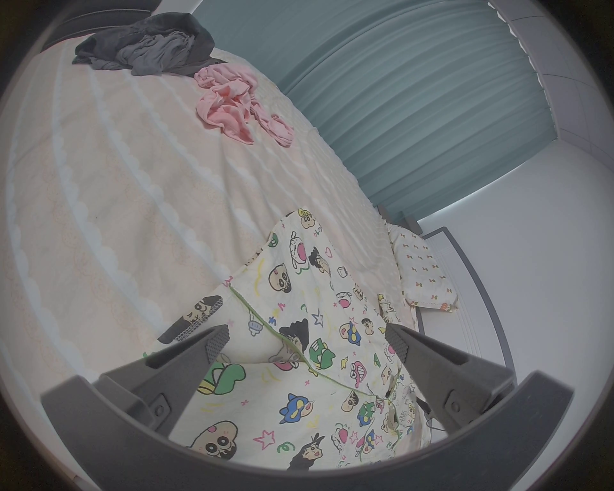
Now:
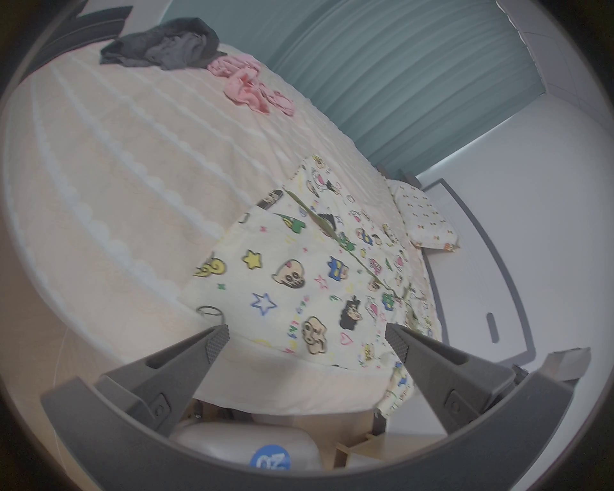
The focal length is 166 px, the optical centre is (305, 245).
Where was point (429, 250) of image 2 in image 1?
[425, 309]
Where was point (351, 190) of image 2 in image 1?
[345, 254]
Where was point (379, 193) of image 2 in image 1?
[378, 245]
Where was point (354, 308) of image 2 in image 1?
[314, 445]
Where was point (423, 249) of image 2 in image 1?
[418, 308]
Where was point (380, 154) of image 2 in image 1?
[382, 195]
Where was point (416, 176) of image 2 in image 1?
[418, 221]
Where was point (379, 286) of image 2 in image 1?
[358, 398]
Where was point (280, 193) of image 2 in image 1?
[217, 301]
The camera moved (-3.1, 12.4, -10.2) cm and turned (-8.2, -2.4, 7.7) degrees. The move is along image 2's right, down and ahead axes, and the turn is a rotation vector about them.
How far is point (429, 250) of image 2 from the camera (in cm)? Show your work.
In image 1: (425, 309)
Lens distortion: too large to triangulate
Estimated depth ≈ 97.2 cm
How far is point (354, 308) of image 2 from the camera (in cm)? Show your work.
In image 1: (314, 445)
Lens distortion: too large to triangulate
Estimated depth ≈ 25.8 cm
